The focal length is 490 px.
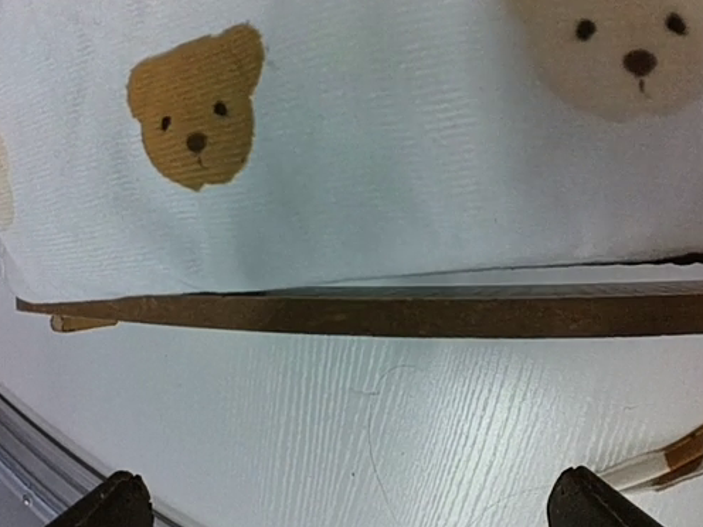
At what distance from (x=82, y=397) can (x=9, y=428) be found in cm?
13.6

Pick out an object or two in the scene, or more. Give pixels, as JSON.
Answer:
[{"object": "side rail", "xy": [478, 312]}]

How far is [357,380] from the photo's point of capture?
243 mm

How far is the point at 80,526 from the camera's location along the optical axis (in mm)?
64

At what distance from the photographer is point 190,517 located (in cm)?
29.1

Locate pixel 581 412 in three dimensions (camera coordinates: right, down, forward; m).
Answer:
(0.107, 0.070, 0.202)

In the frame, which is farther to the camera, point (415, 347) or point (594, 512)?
point (415, 347)

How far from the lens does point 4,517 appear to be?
38.9 centimetres

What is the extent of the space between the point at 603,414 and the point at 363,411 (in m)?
0.119

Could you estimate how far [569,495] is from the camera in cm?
8.1

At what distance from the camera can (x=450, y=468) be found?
0.741 ft

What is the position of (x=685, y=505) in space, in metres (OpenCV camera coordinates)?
(0.164, 0.120, 0.180)

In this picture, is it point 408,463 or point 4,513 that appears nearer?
point 408,463

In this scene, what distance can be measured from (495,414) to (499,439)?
1.3 cm

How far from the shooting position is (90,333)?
0.320 meters

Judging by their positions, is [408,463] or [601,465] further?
[408,463]

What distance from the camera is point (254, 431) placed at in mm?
268

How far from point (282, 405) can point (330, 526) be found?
0.077m
